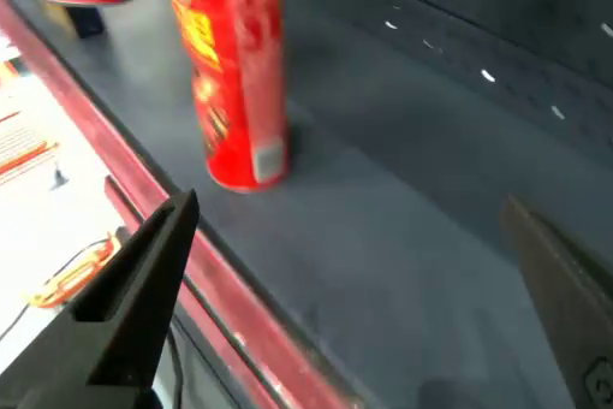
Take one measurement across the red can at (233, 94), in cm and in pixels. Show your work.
Real span ≈ 5.8 cm
Edges: (194, 96), (283, 92)
Span in the image = √((283 − 194)² + (96 − 92)²) = 89 px
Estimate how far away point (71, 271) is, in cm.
122.9
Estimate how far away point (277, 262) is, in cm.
27.6
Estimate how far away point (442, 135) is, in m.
0.367
